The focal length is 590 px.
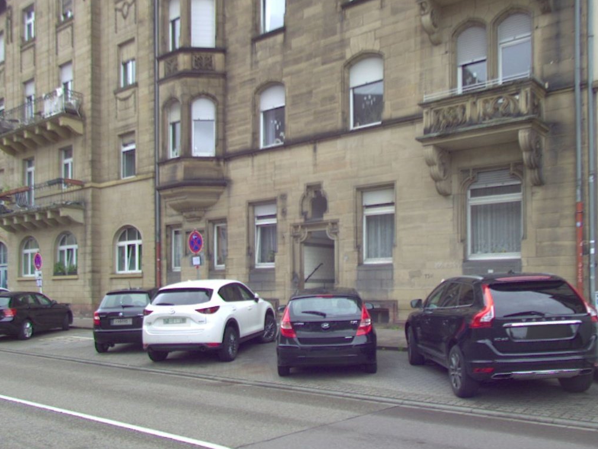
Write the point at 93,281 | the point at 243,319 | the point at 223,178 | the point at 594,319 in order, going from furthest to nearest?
the point at 93,281 → the point at 223,178 → the point at 243,319 → the point at 594,319

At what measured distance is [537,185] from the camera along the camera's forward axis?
13.5 meters

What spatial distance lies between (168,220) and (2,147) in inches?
473

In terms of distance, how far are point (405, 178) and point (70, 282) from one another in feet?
52.5

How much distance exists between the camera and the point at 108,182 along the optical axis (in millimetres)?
24540

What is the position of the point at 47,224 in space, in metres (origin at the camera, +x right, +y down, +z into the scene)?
(-10.96, 0.00, 25.69)

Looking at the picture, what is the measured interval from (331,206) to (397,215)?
2.21 metres

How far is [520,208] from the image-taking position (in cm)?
1466

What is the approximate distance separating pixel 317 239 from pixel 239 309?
262 inches

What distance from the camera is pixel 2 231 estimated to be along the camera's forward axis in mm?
28215

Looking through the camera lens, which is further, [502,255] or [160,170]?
[160,170]

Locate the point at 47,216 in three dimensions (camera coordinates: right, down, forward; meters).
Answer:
(-10.89, -0.32, 25.56)

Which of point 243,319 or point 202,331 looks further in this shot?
point 243,319

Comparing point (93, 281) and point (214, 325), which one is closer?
point (214, 325)

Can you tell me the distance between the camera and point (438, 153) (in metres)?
14.5

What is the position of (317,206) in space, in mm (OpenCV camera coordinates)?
(594, -531, 19076)

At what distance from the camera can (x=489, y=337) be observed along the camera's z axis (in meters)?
7.47

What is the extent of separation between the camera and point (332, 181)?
17296 millimetres

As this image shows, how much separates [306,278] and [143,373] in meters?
7.68

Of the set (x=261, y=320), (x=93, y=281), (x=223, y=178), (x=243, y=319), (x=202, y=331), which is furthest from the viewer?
(x=93, y=281)

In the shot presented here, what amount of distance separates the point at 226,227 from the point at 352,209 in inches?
199

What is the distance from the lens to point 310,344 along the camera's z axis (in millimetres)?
9659

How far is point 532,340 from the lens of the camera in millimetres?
7429
